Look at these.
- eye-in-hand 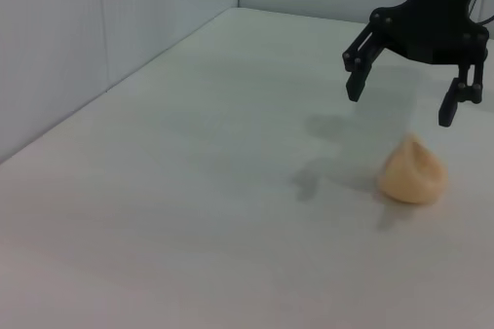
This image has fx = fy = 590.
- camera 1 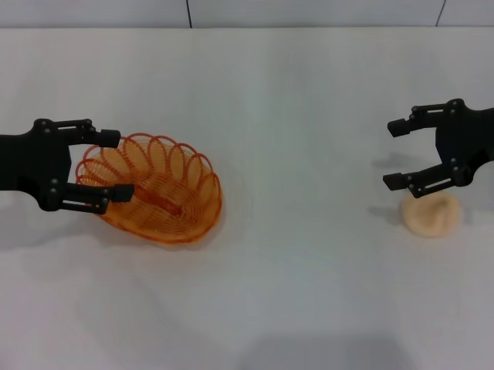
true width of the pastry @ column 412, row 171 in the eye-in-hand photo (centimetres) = 5.2
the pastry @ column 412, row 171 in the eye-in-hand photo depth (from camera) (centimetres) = 47.4
